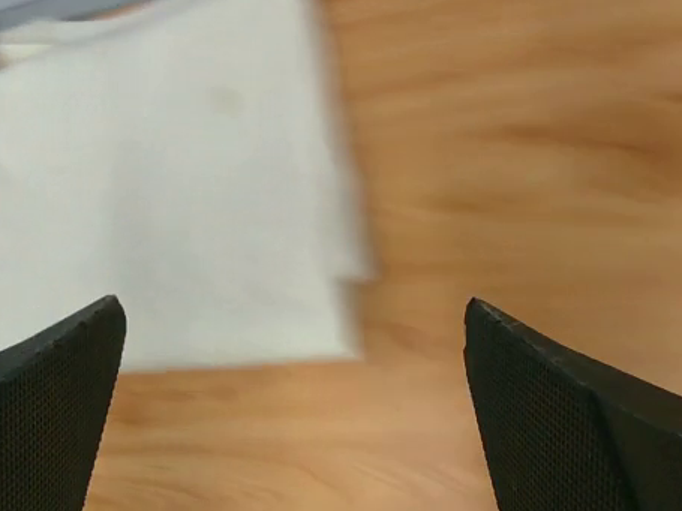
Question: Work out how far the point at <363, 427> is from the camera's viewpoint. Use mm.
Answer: 334

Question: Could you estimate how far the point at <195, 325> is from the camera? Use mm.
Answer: 351

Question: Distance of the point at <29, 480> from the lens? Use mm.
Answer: 94

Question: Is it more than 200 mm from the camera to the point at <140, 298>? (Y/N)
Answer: Y.

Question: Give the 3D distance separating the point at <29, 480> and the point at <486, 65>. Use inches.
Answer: 12.3

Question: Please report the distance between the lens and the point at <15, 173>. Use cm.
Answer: 40.0

